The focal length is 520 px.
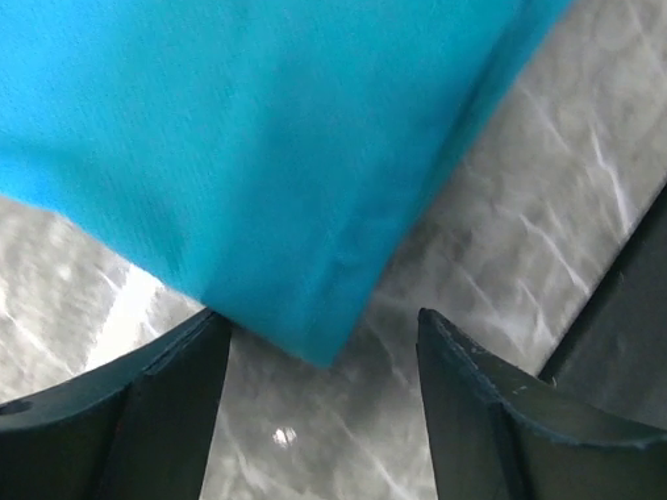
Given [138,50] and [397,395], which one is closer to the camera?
[138,50]

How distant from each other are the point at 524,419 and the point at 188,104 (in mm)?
109

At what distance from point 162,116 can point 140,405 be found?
79mm

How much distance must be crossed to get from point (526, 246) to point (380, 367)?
0.057 meters

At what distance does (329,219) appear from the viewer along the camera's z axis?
13.7 centimetres

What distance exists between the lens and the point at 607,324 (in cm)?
15.5

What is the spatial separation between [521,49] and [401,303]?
0.077 metres

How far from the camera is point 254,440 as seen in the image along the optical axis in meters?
0.163

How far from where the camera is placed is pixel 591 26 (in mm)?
138

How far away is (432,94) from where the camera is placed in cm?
13.2

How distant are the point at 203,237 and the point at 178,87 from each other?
0.039m

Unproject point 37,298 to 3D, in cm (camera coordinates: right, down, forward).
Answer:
(-8.7, 1.4, 15.2)

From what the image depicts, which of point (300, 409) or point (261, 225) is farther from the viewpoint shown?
point (300, 409)

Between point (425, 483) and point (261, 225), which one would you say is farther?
point (425, 483)

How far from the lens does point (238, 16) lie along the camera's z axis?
0.131 metres

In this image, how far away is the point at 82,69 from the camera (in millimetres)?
132

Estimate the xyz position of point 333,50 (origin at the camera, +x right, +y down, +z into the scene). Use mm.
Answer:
(0, -50, 131)

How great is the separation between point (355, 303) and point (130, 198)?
0.216 feet

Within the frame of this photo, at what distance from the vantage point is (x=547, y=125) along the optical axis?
0.471 ft

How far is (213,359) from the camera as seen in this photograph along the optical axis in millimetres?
132

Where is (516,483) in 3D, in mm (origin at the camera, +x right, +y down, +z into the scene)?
(23, 30, 64)
